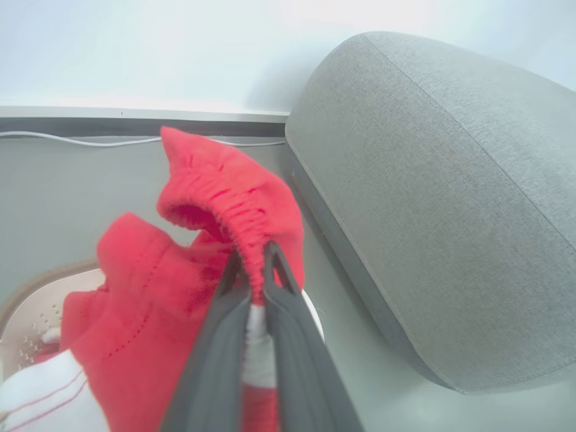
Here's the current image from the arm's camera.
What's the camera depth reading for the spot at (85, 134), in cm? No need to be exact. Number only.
54
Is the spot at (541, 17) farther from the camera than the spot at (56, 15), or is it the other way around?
spot at (541, 17)
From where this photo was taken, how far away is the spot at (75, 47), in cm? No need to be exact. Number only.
43
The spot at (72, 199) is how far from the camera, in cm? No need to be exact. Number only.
46
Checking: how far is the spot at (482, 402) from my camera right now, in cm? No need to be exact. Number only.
55
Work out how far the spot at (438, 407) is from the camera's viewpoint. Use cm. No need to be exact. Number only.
51
